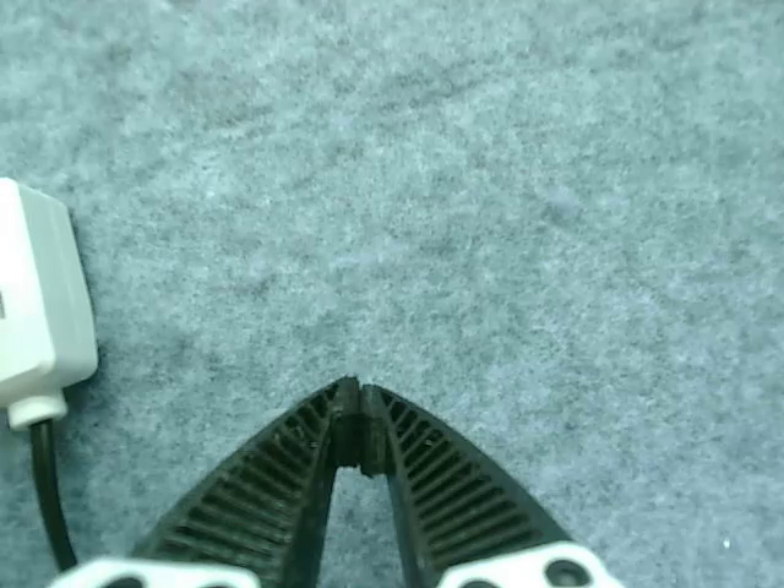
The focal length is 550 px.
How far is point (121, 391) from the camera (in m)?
0.15
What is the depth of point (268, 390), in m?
0.15
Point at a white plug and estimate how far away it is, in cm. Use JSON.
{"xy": [47, 330], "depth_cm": 12.7}
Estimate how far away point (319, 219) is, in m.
0.15
